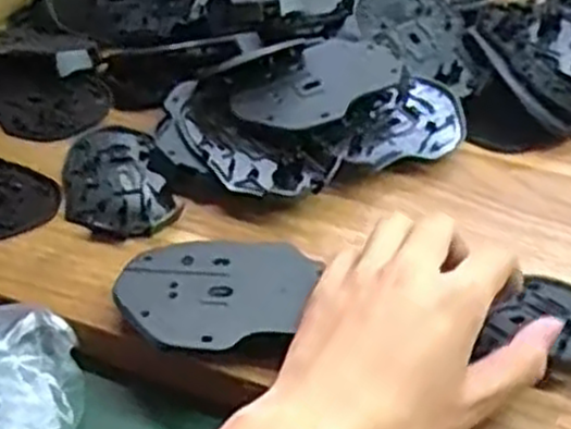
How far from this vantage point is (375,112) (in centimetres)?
56.5

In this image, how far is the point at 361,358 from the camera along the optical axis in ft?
1.164

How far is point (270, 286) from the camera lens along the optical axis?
432 mm

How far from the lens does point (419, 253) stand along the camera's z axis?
392 mm

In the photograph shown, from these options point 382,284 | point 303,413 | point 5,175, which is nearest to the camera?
point 303,413

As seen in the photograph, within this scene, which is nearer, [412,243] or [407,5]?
[412,243]

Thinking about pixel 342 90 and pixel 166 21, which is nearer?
pixel 342 90

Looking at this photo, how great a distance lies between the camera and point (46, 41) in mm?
626

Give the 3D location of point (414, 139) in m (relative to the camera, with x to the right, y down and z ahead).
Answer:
(0.083, -0.048, 0.570)

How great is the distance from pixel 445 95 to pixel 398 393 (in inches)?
12.05

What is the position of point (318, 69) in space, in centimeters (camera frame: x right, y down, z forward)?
(2.0, -9.6, 57.7)

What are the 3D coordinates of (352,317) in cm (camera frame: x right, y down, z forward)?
(2.9, 4.5, 37.1)

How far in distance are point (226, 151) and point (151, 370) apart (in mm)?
149

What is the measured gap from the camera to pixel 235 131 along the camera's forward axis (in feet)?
1.800

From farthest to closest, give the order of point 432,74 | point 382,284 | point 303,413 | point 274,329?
1. point 432,74
2. point 274,329
3. point 382,284
4. point 303,413

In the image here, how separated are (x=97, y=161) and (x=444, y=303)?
269mm

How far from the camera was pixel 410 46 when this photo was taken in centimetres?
64.5

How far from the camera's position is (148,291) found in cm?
42.4

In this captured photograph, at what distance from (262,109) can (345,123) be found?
0.054 metres

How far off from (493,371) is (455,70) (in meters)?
0.302

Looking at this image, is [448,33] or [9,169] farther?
[448,33]

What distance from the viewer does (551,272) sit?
50.0 cm

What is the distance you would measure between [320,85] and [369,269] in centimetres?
20.8
